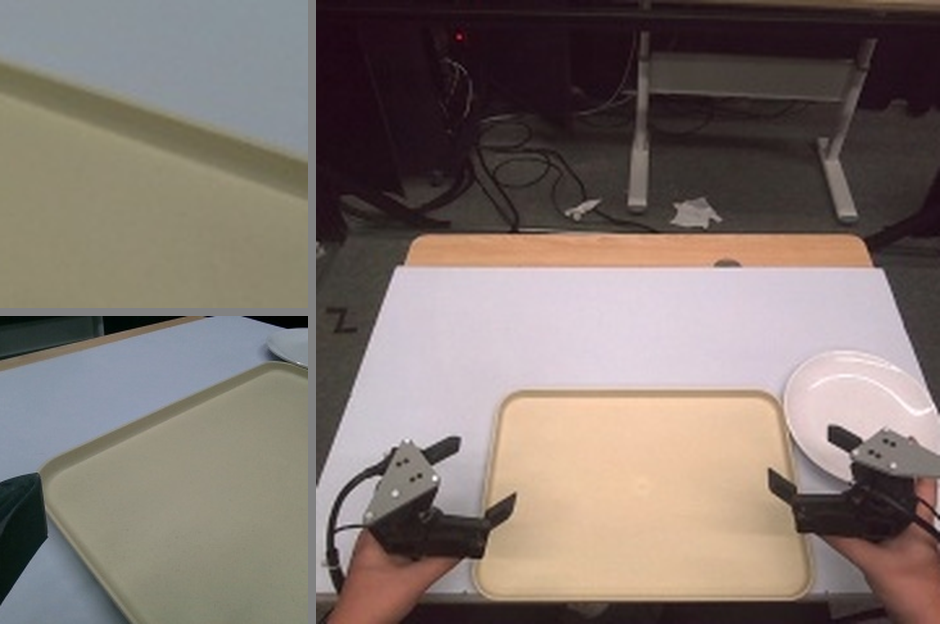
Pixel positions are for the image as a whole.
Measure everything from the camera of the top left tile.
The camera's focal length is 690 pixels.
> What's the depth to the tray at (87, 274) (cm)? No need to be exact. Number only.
23
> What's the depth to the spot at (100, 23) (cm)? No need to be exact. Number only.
37
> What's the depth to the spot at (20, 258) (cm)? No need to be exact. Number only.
24
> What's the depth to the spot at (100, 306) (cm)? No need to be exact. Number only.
22
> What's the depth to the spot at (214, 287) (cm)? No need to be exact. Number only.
22
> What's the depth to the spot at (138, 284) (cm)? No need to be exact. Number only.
22
